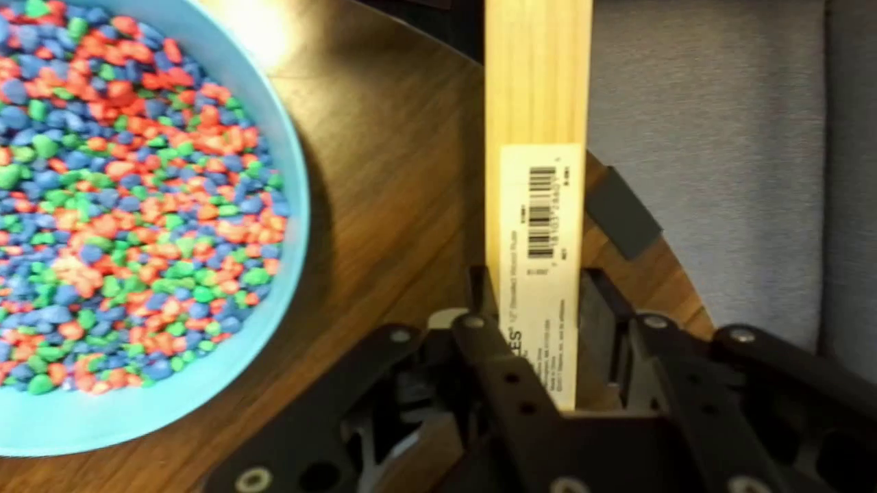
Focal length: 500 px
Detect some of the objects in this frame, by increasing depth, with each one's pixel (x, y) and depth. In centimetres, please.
- light blue bowl: [57, 422], 18.6 cm
- colorful gravel: [144, 212], 20.5 cm
- gray fabric couch: [747, 129], 101.1 cm

